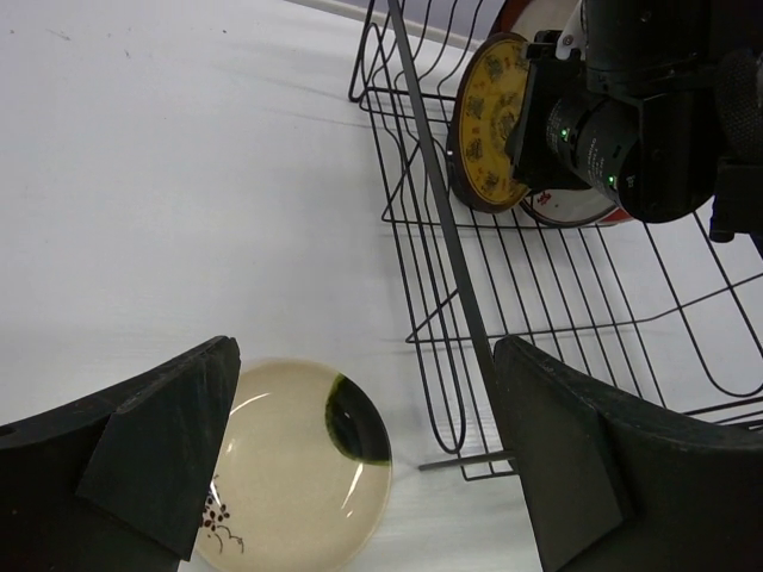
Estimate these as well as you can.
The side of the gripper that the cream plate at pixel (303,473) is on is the left.
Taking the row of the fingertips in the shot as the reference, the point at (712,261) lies above it.
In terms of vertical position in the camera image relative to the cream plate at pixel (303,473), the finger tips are further up.
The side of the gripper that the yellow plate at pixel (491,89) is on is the right.
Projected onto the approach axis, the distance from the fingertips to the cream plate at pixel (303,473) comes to 2.9cm.
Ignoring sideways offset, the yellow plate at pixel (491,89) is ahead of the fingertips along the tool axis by 33.2cm.
